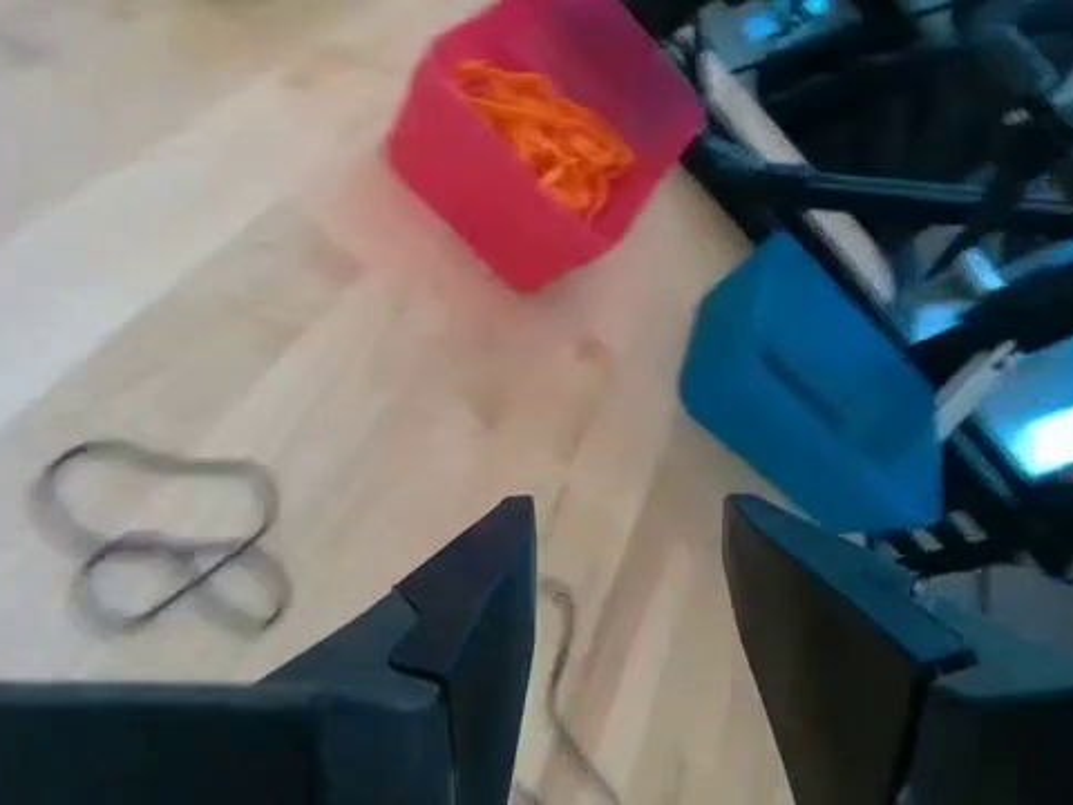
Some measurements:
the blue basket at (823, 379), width ~198 mm
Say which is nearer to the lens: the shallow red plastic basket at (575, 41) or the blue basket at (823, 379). The shallow red plastic basket
